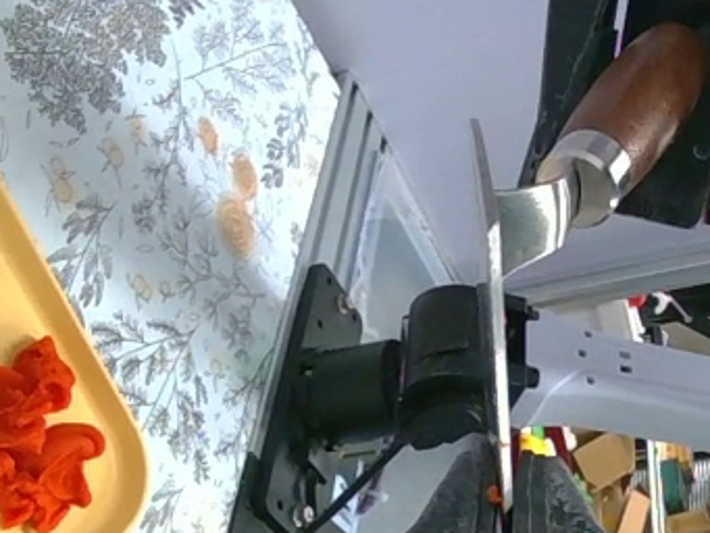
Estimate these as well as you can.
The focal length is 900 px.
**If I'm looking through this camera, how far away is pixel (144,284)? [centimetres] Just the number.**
48.8

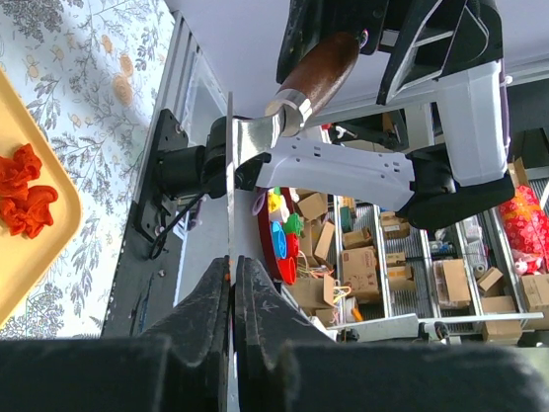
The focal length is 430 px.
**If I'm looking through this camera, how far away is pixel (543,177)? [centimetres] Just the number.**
400.3

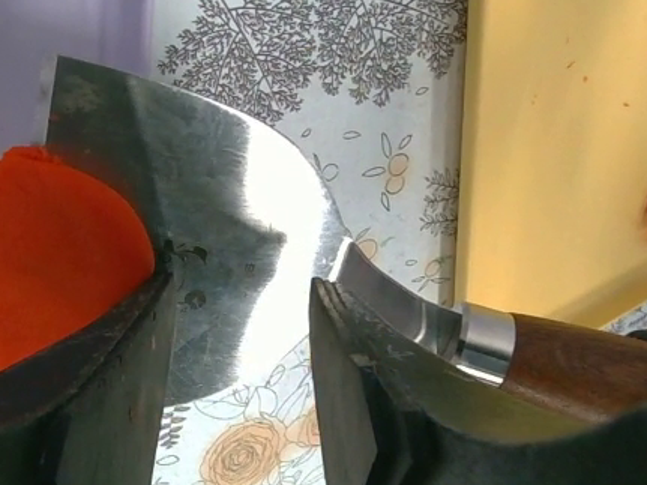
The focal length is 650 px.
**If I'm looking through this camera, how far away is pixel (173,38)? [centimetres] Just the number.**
17.7

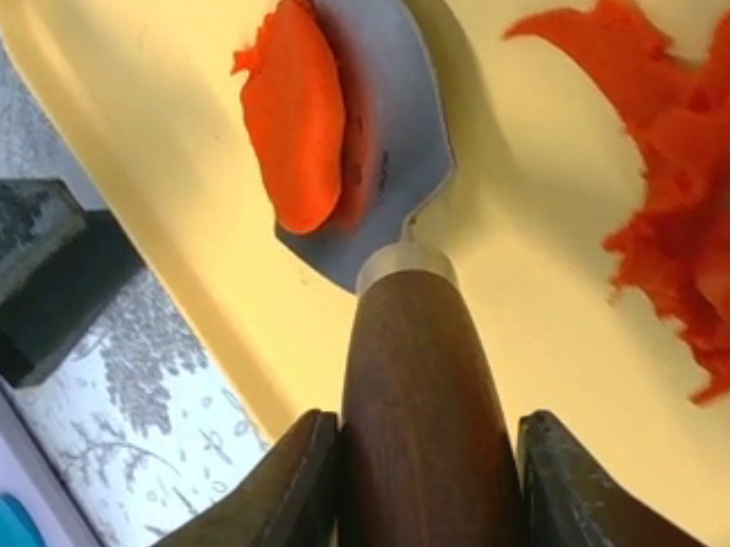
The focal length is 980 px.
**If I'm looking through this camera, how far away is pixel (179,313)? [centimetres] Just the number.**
35.1

